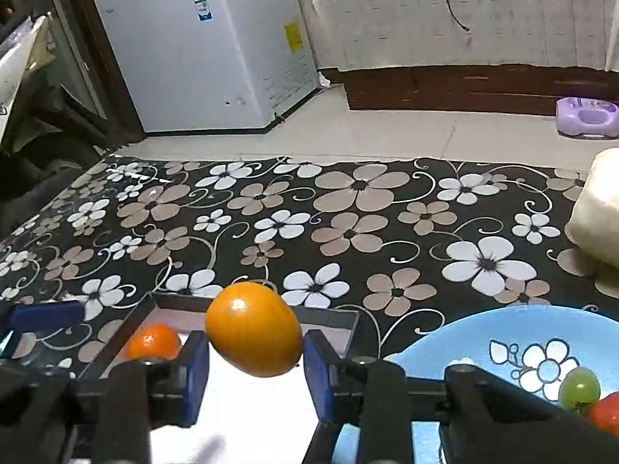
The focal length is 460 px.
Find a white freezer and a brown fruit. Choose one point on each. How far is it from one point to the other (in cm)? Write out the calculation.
White freezer: pixel (206, 34), depth ≈ 175.9 cm
Brown fruit: pixel (250, 325), depth ≈ 13.5 cm
Gap across the image ≈ 86.1 cm
Depth gap = 175.9 − 13.5 = 162.4 cm
Total distance = √(gap across the image² + depth gap²) = √(86.1² + 162.4²) = 183.8 cm
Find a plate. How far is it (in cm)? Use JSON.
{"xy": [533, 344], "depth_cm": 23.2}
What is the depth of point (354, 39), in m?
1.65
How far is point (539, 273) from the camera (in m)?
0.30
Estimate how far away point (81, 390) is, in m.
0.09
